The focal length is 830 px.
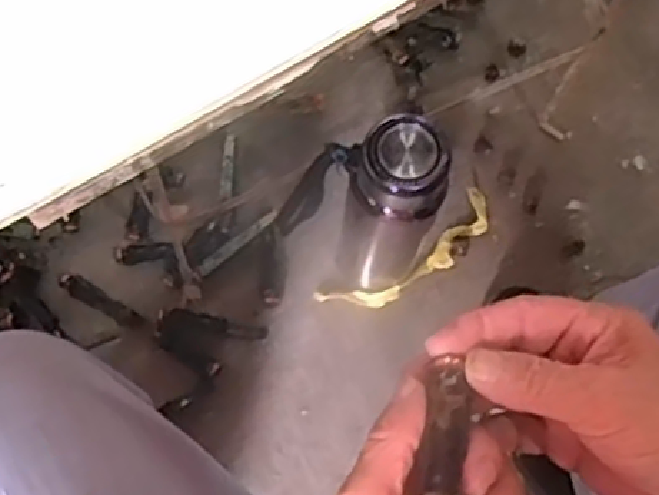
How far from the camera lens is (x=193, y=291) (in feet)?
2.607

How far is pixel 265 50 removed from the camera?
1.288ft

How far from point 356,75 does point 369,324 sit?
268 millimetres

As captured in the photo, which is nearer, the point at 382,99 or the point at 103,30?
the point at 103,30

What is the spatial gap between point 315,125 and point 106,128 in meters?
0.502

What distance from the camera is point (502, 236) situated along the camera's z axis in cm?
83.6

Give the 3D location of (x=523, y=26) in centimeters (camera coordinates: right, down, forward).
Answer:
(20.6, -23.3, 91.5)

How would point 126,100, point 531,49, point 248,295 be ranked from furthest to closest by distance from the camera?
1. point 531,49
2. point 248,295
3. point 126,100

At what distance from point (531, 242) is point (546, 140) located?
0.110m

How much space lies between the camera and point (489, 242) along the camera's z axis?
833 mm

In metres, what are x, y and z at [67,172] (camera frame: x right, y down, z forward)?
(-0.115, -0.032, 0.364)

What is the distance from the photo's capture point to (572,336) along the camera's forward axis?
34.8cm

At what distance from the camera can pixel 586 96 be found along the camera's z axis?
87.8 cm

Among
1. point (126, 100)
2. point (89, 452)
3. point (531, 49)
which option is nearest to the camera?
point (89, 452)

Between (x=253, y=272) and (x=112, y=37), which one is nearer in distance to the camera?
(x=112, y=37)

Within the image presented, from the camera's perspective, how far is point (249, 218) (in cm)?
81.9

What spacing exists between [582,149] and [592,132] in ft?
0.076

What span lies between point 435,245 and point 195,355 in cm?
25.8

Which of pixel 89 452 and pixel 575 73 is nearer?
pixel 89 452

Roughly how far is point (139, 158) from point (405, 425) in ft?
0.557

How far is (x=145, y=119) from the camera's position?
379 mm

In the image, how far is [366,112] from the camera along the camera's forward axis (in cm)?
87.1

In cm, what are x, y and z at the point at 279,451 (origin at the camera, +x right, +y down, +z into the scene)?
(-4.7, 18.9, 75.5)
